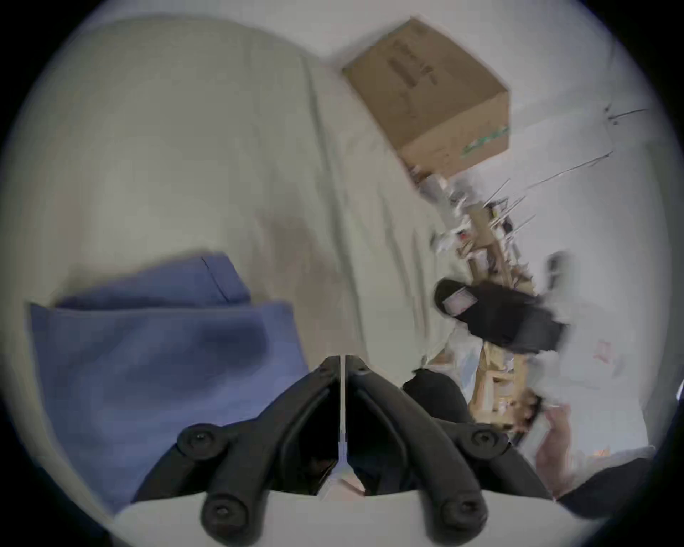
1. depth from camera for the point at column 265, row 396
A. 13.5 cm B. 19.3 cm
A.
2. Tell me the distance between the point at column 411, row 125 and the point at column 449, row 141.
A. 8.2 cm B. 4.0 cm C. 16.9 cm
C.
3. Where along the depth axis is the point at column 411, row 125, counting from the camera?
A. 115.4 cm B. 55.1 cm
B.
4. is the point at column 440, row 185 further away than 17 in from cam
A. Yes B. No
A.
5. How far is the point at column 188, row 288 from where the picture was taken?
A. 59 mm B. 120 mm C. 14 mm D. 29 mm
B.
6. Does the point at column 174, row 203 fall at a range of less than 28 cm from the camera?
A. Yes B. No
A.
